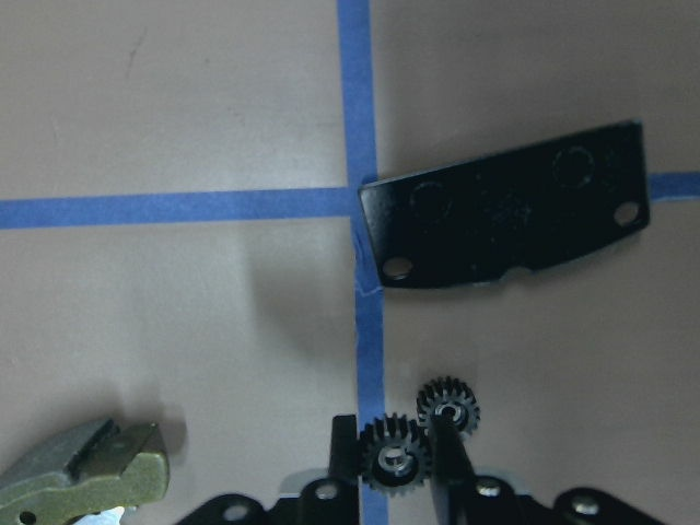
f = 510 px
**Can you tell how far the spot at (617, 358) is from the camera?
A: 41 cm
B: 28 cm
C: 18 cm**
C

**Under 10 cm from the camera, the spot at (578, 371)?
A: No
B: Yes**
A

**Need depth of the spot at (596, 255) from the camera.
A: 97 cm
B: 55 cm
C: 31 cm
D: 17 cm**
D

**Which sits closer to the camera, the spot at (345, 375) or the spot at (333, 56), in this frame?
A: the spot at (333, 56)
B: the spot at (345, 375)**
A

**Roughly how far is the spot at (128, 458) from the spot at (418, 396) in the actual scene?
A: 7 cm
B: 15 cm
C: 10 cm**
C

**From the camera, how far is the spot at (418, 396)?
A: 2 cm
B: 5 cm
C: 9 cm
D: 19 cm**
D

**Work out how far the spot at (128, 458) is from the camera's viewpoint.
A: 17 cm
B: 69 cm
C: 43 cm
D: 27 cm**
A

